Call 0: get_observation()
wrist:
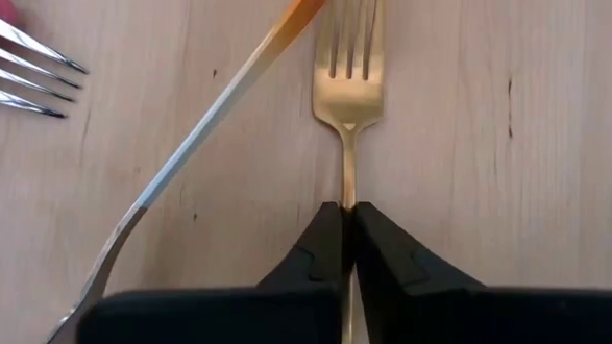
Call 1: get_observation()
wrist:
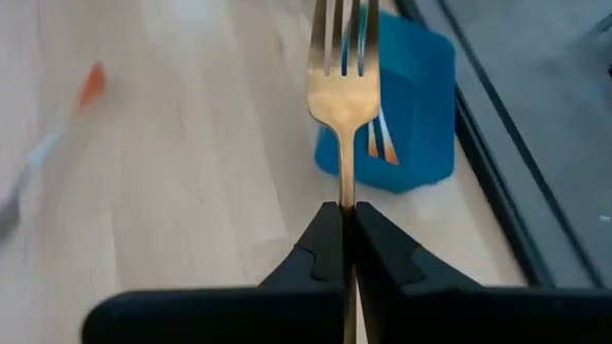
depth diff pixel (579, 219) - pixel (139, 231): 127.0 centimetres.
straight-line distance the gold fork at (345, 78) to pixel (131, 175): 24.9 centimetres.
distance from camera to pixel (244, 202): 31.2 centimetres.
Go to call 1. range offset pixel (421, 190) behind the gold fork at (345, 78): 25.9 centimetres.
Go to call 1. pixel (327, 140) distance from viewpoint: 30.6 centimetres.
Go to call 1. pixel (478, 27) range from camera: 193.0 centimetres.
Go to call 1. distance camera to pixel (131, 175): 29.5 centimetres.
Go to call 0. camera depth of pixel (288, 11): 10.6 centimetres.
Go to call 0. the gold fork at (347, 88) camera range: 10.4 centimetres.
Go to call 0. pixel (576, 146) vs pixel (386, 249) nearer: Pixel (386, 249).
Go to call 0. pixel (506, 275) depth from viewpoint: 10.6 centimetres.
